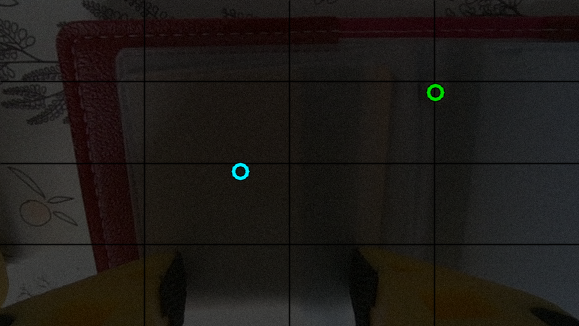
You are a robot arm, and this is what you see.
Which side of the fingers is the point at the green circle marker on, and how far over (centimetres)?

Right by 3.6cm

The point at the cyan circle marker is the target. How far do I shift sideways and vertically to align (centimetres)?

Left by 0.6cm, up by 2.5cm

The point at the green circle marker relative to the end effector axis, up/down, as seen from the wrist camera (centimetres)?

Up by 4.2cm

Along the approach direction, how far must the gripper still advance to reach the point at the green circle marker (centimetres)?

0.8cm

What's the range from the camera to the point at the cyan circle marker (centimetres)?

8.6cm

